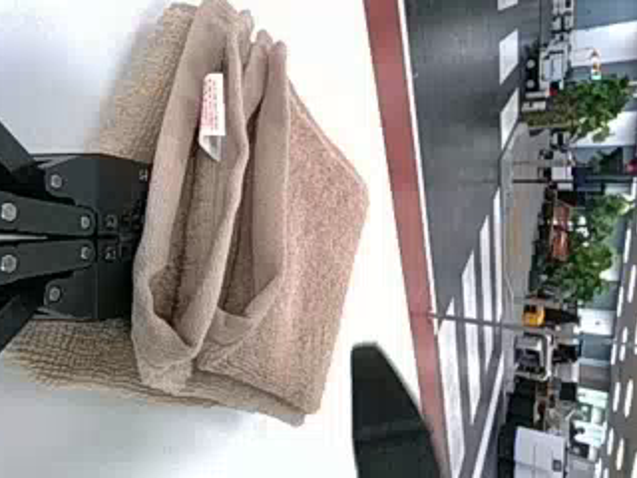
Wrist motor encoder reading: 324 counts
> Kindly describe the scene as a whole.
A folded, beige-brown cloth with a small tag lies on a white surface, and a black gripper with visible screws reaches it from the left. On the right, a street appears turned on its side, with a crosswalk, vehicles, trees and buildings. A reddish strip runs between the white surface and the street view.
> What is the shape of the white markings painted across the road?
Long, parallel stripes.
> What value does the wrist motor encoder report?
The wrist motor encoder reports 324 counts.
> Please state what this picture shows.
The picture shows a black gripper at a folded beige towel on a white surface, with a street scene visible alongside.
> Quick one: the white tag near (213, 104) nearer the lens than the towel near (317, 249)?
Yes.
